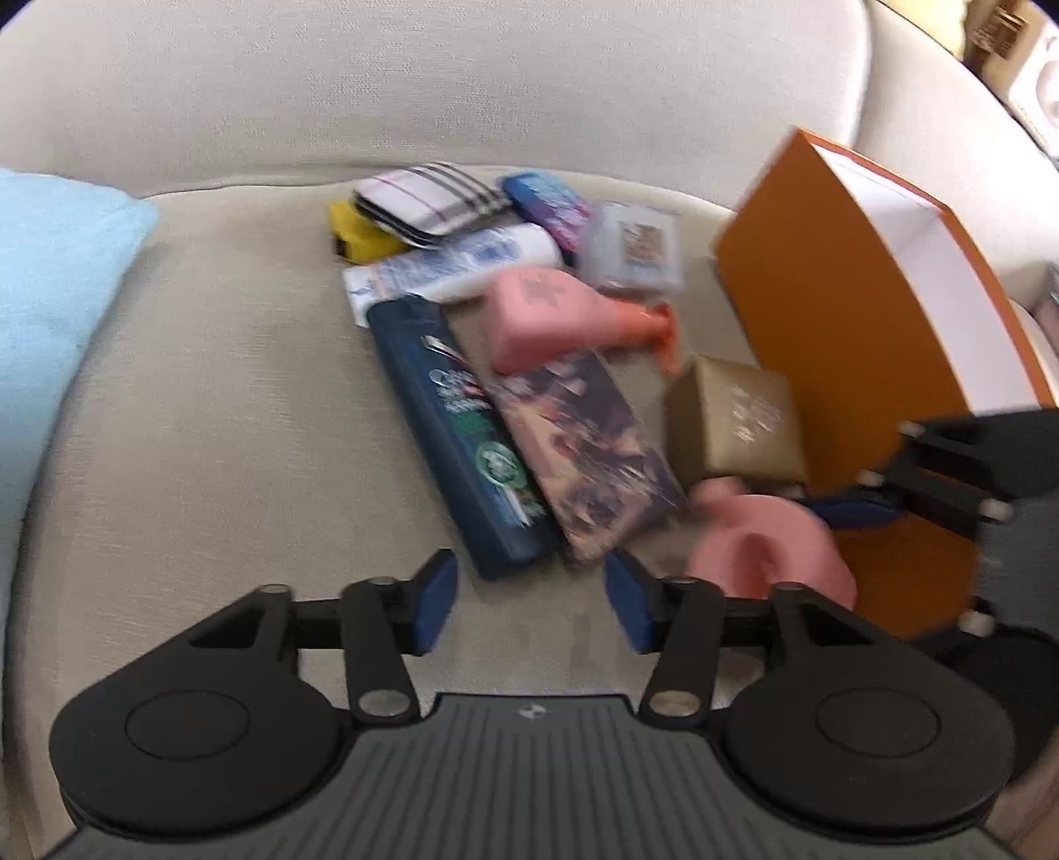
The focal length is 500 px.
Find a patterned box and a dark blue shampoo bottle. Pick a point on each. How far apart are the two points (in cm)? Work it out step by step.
Patterned box: at (583, 450), depth ≈ 21.7 cm
Dark blue shampoo bottle: at (464, 430), depth ≈ 20.1 cm
Offset across the image ≈ 5.1 cm
Depth offset = 21.7 - 20.1 = 1.6 cm
Straight-line distance = √(offset across the image² + depth offset²) = √(5.1² + 1.6²) = 5.3 cm
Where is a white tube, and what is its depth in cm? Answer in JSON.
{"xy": [464, 265], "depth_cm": 24.4}
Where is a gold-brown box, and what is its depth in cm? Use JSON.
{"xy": [735, 424], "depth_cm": 21.4}
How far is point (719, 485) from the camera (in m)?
0.203
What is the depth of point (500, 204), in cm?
28.4
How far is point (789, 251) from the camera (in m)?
0.237
